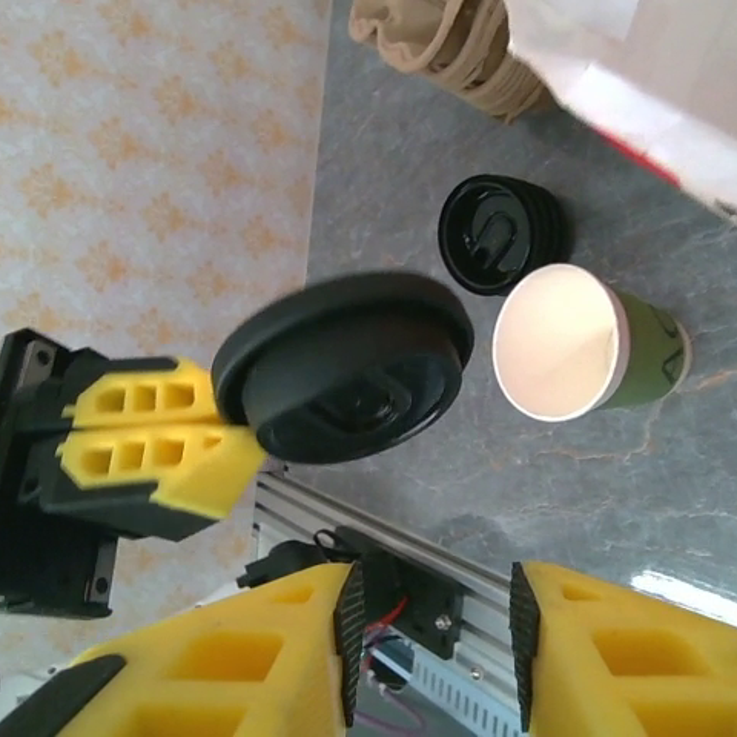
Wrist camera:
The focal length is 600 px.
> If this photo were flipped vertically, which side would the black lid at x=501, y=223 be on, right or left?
right
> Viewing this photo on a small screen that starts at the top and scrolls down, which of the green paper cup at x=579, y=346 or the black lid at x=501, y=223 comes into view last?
the green paper cup
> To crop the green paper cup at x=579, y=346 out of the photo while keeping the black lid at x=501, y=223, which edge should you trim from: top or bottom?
bottom
